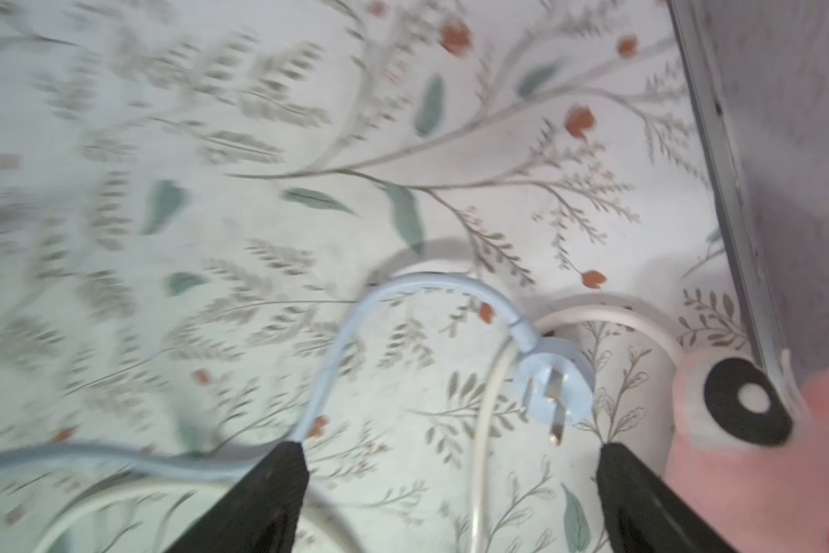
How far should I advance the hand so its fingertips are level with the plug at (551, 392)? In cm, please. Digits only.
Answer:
5.9
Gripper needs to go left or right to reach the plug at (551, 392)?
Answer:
right
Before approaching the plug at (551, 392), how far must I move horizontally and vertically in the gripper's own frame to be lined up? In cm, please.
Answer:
right 4.5, down 3.4
